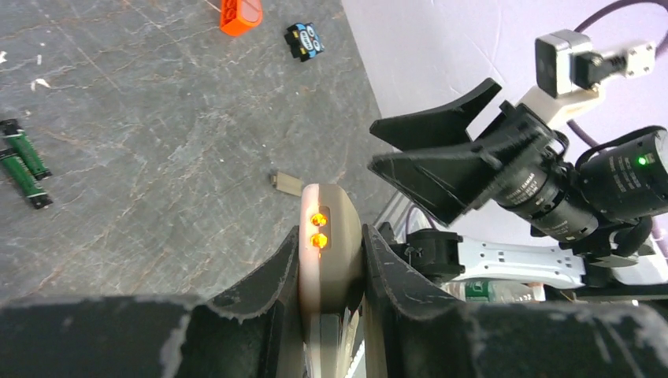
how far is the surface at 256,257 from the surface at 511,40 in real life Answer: ~60.3 centimeters
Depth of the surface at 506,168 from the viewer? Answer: ~23.7 centimeters
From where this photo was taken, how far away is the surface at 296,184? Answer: ~46.8 centimeters
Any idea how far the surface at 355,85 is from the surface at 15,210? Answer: ~56.7 centimeters
